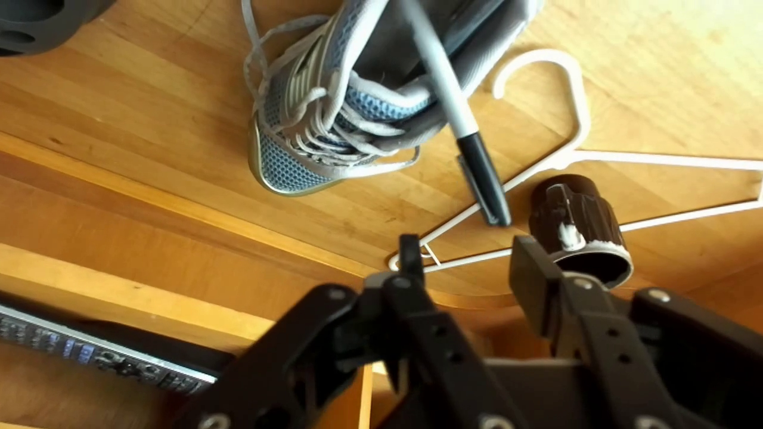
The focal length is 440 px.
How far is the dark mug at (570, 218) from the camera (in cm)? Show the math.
True size ≈ 10.7 cm
Edges: (542, 181), (620, 284)
Size in the image = √((620 - 542)² + (284 - 181)²) = 129 px
Distance = focal length · true size / size in the image = 440 · 10.7 / 129 = 36.5 cm
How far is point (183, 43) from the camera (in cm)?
31.2
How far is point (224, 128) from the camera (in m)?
0.372
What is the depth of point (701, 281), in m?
0.508
